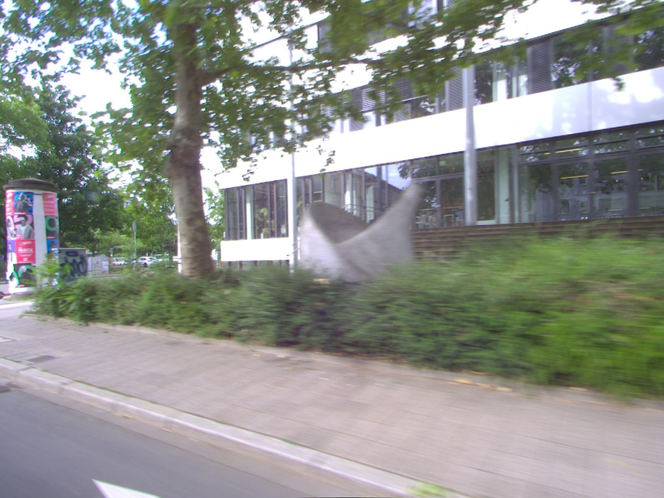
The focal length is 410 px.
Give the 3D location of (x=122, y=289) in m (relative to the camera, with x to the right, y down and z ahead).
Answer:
(-4.39, 0.83, 8.67)

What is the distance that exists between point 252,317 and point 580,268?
4.34m

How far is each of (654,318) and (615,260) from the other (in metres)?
0.82

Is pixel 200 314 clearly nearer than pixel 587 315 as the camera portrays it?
No

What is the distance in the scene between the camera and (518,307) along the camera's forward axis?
400cm

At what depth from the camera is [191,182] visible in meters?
7.54

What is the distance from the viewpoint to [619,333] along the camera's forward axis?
3551 mm

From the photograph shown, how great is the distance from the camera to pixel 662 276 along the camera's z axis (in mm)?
3855

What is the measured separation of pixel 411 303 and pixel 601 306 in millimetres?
1828

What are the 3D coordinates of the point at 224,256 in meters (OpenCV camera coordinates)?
(-6.59, 0.46, 25.23)

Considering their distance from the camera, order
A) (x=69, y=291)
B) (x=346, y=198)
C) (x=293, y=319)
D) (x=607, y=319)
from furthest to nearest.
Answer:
(x=346, y=198), (x=69, y=291), (x=293, y=319), (x=607, y=319)

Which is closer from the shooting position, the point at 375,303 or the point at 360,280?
the point at 375,303

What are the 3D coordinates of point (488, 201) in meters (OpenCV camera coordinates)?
(9.49, -2.76, 24.47)

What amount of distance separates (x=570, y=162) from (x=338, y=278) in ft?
44.2

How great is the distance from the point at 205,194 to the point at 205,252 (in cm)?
106

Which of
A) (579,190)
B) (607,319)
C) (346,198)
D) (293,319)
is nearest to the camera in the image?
(607,319)

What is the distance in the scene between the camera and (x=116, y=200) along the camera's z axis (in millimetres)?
35503

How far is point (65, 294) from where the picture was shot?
9.17 metres

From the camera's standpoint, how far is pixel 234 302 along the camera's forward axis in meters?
6.27

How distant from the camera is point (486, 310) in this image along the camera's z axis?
4151 millimetres

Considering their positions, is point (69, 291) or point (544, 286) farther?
point (69, 291)

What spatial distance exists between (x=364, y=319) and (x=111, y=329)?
5.72 meters

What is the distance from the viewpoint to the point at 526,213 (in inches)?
648
